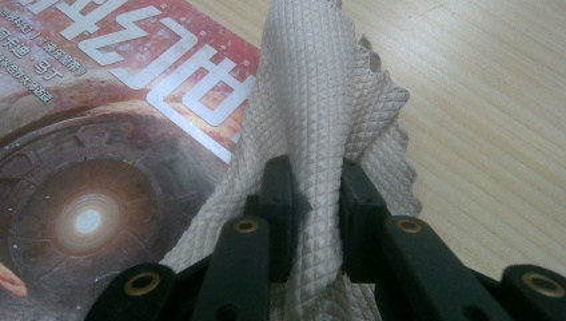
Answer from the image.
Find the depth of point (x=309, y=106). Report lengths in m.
About 0.091 m from the camera.

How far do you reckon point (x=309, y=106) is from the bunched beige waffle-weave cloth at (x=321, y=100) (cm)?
It's about 0.4 cm.

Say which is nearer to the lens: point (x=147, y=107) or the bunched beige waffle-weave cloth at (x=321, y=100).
That would be the bunched beige waffle-weave cloth at (x=321, y=100).

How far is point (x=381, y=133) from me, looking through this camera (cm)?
It's 11.3 cm away.

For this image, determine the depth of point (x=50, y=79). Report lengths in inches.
Roughly 5.2 in.

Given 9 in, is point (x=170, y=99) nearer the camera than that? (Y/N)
Y.

